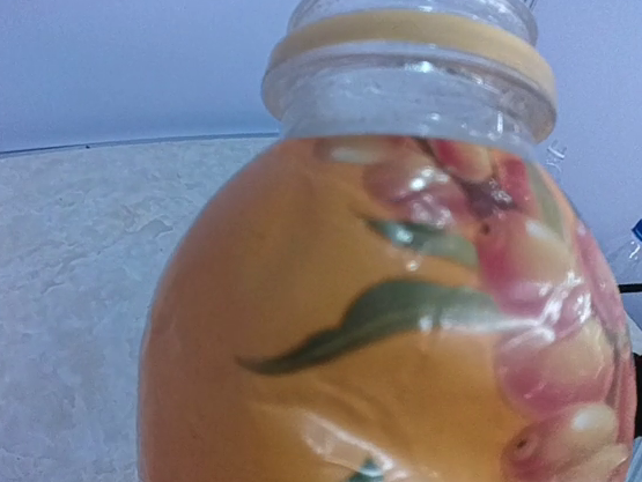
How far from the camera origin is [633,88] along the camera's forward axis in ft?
2.127

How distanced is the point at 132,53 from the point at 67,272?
12.93 inches

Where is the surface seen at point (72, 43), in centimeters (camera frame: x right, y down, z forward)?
(-34.3, -26.8, 44.2)

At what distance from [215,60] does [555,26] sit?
0.781m

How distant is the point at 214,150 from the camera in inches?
24.51

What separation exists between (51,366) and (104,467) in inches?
4.10

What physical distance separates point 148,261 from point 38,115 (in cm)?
31.1

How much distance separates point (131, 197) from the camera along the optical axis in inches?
19.19

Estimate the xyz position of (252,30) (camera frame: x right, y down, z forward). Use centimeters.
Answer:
(-11.0, -33.0, 57.9)

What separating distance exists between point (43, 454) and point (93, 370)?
9.2 cm

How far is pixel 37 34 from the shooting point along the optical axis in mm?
403

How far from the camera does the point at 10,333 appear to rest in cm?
30.2

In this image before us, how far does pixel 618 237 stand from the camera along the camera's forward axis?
0.738 m

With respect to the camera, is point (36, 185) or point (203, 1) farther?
point (203, 1)

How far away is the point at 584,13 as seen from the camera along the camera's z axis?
2.286ft

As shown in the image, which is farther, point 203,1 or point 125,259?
point 203,1

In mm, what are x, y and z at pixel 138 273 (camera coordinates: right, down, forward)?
(-196, 35, 408)

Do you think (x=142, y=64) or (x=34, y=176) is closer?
(x=34, y=176)

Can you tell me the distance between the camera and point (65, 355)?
1.026ft

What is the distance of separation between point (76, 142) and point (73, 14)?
0.669 ft

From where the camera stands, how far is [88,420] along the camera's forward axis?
0.281m

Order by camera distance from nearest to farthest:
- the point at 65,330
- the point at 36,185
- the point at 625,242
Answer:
the point at 65,330 < the point at 625,242 < the point at 36,185

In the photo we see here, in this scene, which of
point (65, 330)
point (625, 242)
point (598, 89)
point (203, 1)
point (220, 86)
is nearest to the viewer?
point (65, 330)
